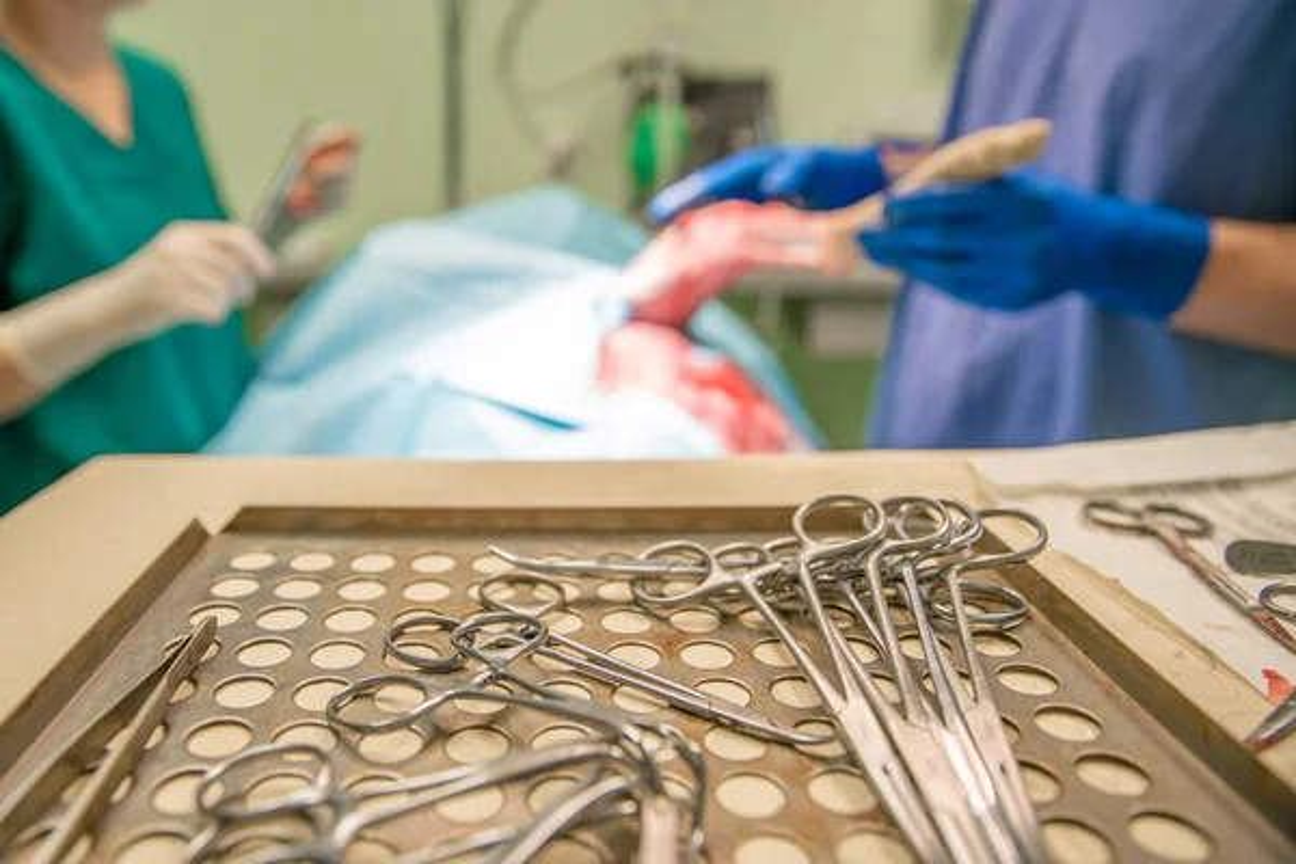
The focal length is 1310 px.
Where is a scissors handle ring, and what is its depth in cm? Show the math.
Pixel: (273, 804)
Edges: (195, 800), (331, 767)
Size in the image = sqrt((331 - 195)^2 + (800 - 767)^2) = 140 px
True size ≈ 3.6 cm
Depth = focal length * true size / size in the image = 1310 * 3.6 / 140 = 33.7 cm
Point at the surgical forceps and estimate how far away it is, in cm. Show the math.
Pixel: (603, 664)
Edges: (413, 616), (824, 741)
Size in the image = sqrt((824 - 413)^2 + (741 - 616)^2) = 430 px
True size ≈ 12.8 cm
Depth = focal length * true size / size in the image = 1310 * 12.8 / 430 = 39.0 cm
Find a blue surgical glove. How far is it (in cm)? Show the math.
Pixel: (1042, 245)
Edges: (865, 232), (1202, 262)
Size in the image = sqrt((1202 - 865)^2 + (262 - 232)^2) = 338 px
True size ≈ 18.0 cm
Depth = focal length * true size / size in the image = 1310 * 18.0 / 338 = 69.8 cm
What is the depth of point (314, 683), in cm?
39.7
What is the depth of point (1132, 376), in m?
0.781
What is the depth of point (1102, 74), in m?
0.754
